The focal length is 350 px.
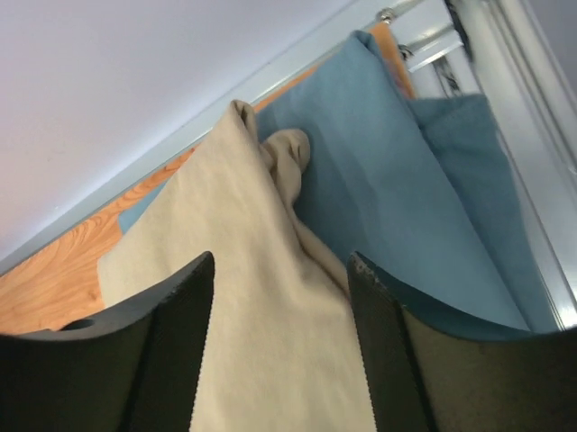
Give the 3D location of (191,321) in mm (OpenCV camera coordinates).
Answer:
(-30, 35, 113)

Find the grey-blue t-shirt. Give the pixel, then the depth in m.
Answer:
(388, 207), 0.170 m

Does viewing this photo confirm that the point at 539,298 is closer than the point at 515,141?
Yes

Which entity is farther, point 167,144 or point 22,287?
point 22,287

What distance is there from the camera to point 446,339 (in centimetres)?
6.2

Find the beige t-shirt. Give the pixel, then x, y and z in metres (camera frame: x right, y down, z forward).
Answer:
(226,307), at (-0.034, 0.055, 0.208)

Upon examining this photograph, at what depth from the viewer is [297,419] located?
0.184 meters

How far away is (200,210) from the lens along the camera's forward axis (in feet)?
0.722

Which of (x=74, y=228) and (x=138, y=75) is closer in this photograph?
(x=138, y=75)

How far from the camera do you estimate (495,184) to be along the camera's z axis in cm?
16.8

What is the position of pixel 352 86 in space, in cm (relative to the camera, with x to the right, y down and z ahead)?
(3.5, -6.6, 17.9)

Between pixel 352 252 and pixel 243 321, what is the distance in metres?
0.075

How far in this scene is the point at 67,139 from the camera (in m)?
0.293

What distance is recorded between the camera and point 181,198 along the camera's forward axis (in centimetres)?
23.0

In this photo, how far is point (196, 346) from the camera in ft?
0.392

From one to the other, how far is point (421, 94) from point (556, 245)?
117 millimetres

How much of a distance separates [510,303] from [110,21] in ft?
0.824

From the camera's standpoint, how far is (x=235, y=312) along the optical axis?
205 millimetres

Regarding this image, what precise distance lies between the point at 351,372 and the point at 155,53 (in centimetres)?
22.8
